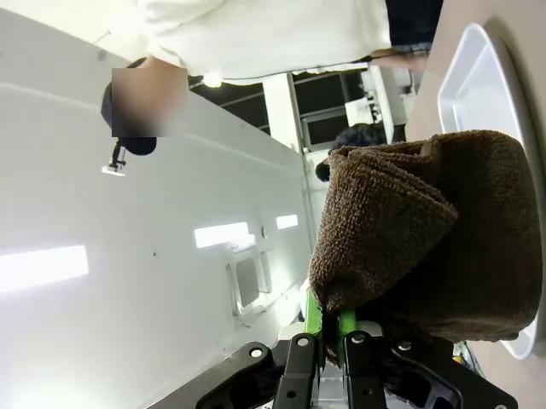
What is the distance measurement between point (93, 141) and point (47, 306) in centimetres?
107.2

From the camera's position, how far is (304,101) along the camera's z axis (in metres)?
5.897

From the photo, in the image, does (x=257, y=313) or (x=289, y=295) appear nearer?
(x=257, y=313)

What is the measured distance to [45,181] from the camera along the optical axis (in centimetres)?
142.2

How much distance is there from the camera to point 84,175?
5.551 feet

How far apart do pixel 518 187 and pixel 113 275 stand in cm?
207.3

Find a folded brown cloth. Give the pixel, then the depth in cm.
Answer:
(427,248), 10.3 cm

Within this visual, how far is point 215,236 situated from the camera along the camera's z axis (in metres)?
3.020

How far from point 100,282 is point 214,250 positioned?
138.3 cm

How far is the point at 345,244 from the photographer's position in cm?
10.9

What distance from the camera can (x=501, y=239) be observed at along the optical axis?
0.343 feet

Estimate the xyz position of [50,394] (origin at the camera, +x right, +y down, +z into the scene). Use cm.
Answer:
(-115.4, 96.4, 115.4)

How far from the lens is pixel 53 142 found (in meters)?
1.480

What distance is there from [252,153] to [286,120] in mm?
1946

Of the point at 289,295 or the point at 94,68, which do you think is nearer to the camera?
the point at 94,68

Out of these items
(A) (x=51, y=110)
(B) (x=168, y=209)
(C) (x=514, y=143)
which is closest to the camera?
(C) (x=514, y=143)

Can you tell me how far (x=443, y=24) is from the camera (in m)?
0.358

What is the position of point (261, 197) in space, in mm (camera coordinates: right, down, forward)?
(-89, -225, 4221)
